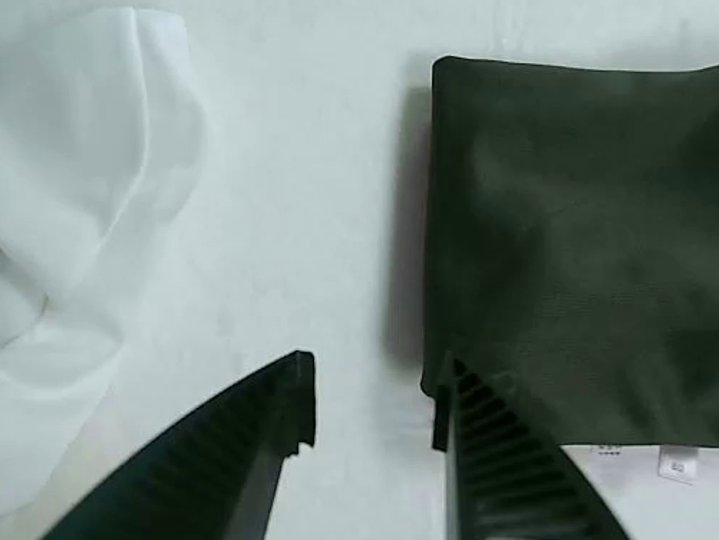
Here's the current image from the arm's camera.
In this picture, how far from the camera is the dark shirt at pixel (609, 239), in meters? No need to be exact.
0.24 meters.

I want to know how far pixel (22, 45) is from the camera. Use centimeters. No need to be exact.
28 centimeters.

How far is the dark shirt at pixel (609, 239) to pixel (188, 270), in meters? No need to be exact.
0.17 meters.

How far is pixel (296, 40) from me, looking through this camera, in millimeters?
281 millimeters.

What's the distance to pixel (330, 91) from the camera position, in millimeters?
281 millimeters.

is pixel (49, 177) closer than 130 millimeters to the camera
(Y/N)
N.

